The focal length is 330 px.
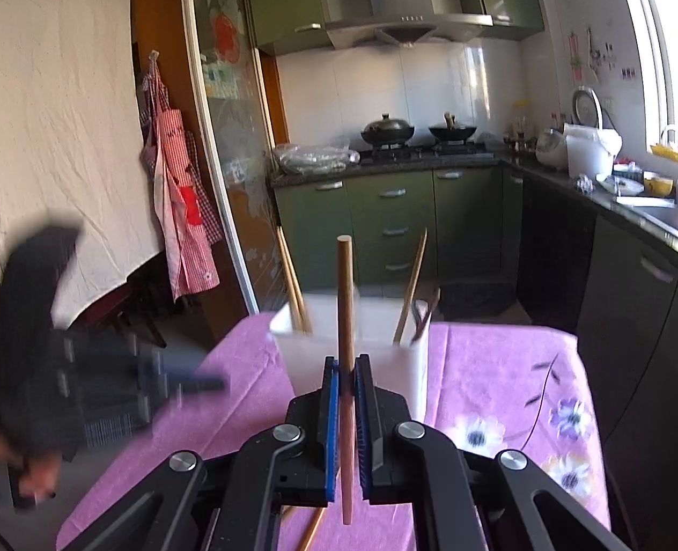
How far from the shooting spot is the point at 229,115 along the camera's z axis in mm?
1348

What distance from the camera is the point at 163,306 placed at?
7.289ft

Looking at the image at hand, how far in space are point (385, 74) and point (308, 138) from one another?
2.277ft

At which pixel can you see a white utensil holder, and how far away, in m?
[392,364], 0.264 m

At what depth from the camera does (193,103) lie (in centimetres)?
109.3

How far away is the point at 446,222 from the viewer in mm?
1788

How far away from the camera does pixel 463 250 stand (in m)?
1.854

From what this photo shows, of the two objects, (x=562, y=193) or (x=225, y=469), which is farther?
(x=562, y=193)

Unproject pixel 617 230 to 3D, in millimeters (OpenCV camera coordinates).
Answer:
(797, -138, 693)

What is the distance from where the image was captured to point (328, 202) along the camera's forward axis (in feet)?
5.931

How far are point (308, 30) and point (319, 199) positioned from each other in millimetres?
1022

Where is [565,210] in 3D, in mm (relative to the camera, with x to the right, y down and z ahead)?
(835, -249, 1001)

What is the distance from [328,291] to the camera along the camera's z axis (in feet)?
6.857

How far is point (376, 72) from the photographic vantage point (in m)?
1.908

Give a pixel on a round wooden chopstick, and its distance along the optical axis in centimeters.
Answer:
[344, 305], 11.3 centimeters

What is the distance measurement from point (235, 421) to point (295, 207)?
155.8cm

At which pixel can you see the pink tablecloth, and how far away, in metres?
(500, 359), 0.423 metres

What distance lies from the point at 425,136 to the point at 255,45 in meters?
1.251

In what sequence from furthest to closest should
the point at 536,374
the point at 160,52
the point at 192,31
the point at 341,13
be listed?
the point at 341,13, the point at 160,52, the point at 192,31, the point at 536,374

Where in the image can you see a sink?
(677, 213)

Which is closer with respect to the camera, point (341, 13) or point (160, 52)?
point (160, 52)
